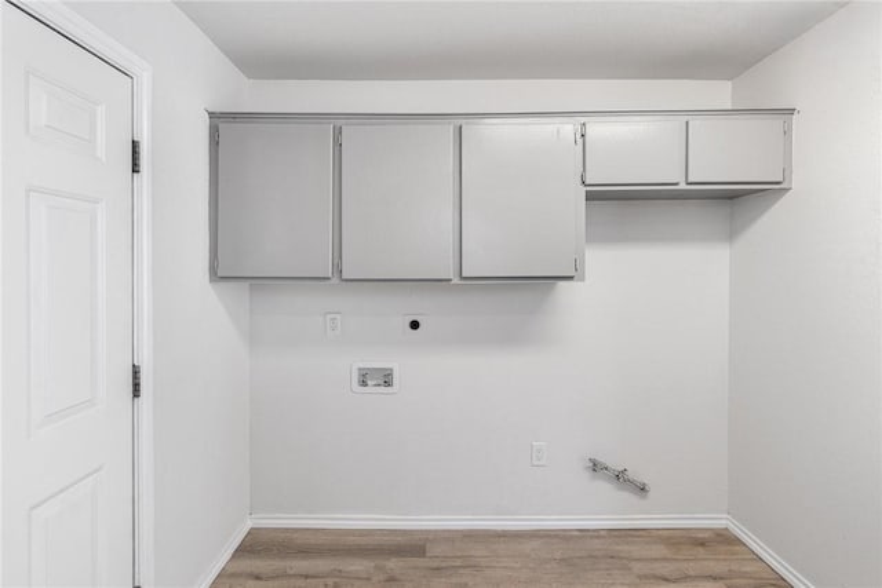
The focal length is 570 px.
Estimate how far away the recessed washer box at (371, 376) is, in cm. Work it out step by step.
Edge pixels: (351, 378), (398, 378)
Physical span ~ 25.4 cm
Span in the image = 398 - 351 = 47 px
Distance from the camera = focal length * physical span / span in the image = 570 * 25.4 / 47 = 308.0 cm
